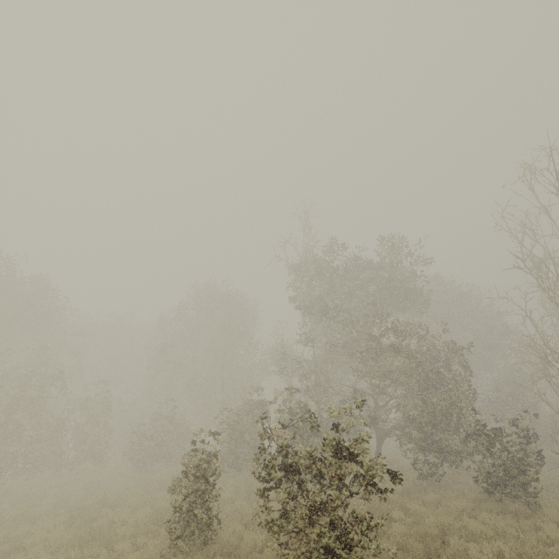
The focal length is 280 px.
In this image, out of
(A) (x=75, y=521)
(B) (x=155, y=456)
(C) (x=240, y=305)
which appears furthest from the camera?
(C) (x=240, y=305)

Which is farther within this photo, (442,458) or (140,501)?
(442,458)

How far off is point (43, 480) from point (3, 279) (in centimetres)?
1383

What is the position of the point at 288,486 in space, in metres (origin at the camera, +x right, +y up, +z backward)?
(0.19, -4.24, -5.73)

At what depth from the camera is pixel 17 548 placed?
8562 millimetres

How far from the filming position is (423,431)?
12320 millimetres

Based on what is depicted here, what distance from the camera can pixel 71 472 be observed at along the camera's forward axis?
19188 millimetres

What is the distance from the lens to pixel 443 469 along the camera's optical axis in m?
15.5

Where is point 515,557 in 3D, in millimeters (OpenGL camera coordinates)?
(5640, -6641, -6672)

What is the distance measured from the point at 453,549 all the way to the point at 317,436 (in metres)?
6.49

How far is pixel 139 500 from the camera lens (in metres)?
12.0

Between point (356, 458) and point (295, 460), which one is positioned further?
point (295, 460)

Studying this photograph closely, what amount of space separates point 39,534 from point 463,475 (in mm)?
16988

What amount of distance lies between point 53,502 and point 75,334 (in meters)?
14.9

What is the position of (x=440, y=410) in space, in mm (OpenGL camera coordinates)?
(7829, -6386, -13578)

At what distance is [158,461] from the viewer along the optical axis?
2020 centimetres

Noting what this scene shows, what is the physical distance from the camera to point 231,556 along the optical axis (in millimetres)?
7262

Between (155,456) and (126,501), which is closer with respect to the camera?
(126,501)

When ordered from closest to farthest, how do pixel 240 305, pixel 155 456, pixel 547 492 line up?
pixel 547 492
pixel 155 456
pixel 240 305

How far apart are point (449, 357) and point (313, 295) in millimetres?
7725

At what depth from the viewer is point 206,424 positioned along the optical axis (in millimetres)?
28156

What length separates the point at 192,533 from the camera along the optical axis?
738 centimetres

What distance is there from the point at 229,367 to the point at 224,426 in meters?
11.0
